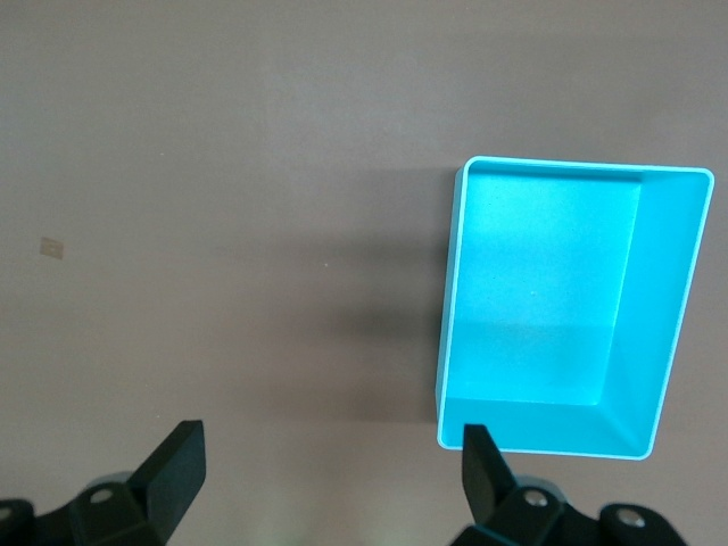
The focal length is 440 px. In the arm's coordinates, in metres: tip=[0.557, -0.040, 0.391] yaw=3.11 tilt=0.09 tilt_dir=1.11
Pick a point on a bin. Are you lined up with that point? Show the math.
Bin: pixel (451, 296)
Going straight down, the gripper lands at: (367, 259)
Error right in the picture ~ 0.092 m
Error up in the picture ~ -0.026 m
Picture right, in the arm's axes = (cos(yaw), sin(yaw)) = (cos(3.11), sin(3.11)) = (-1.000, 0.032)
Picture up, in the arm's axes = (-sin(yaw), cos(yaw)) = (-0.032, -1.000)
Move = error right * picture right + error up * picture up = 0.092 * (-1.000, 0.032) + (-0.026) * (-0.032, -1.000) = (-0.091, 0.029) m
Target = tip + move = (0.557, -0.040) + (-0.091, 0.029) = (0.466, -0.011) m
Distance to move = sqrt((-0.091)**2 + 0.029**2) = 0.096 m
Lined up (within 0.02 m)? 0.096 >= 0.02, so no
